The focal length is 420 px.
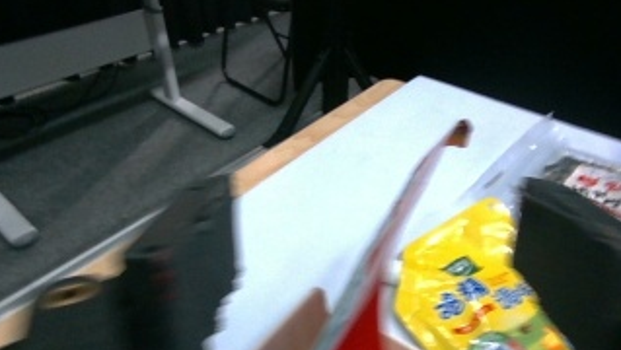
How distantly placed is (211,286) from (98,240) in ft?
4.344

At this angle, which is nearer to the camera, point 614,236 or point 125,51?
point 614,236

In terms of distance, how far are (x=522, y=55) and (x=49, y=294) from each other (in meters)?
1.153

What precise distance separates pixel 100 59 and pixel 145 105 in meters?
0.309

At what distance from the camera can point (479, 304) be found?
313 millimetres

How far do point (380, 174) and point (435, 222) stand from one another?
9.0 centimetres

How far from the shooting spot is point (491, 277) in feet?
1.121

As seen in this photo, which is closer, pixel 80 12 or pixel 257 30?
pixel 80 12

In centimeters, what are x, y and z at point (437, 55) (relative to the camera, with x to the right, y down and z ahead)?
(37.4, -35.2, 123.1)

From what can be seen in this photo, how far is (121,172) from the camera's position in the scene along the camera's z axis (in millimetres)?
1494

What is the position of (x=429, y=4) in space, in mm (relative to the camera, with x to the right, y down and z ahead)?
(334, -476, 1174)

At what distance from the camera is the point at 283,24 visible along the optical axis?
2.491 m

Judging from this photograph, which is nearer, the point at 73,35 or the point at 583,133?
the point at 583,133

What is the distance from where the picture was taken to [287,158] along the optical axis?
51.9 centimetres

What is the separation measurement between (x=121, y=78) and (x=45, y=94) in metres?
0.317

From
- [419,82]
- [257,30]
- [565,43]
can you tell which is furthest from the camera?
[257,30]

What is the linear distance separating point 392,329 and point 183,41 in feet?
7.412

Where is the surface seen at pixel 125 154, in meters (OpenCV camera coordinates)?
(-0.666, -0.073, 1.568)

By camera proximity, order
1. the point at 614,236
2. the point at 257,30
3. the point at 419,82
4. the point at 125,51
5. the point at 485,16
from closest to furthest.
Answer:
the point at 614,236
the point at 419,82
the point at 485,16
the point at 125,51
the point at 257,30

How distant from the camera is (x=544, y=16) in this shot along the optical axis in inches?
37.41

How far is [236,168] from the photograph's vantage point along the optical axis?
150.9cm

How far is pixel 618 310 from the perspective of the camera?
6.4cm

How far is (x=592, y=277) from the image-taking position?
0.069m
